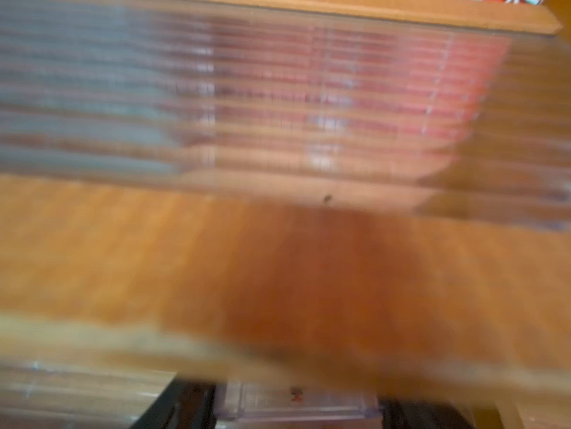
pixel x=191, y=395 further from lens than pixel x=29, y=399

No

what depth is pixel x=36, y=403 at
(Unit: mm) Just the number.

151

So how far away from us is pixel x=167, y=312 in this picture (mm)? Just the number.

55

What is the depth value of pixel x=141, y=389 (mm)? Just the number.

153

How far back from the lens is pixel x=35, y=407 (mm)? Just the number.

150

Camera-to-pixel x=127, y=398 range (mm)? Just the number.

152

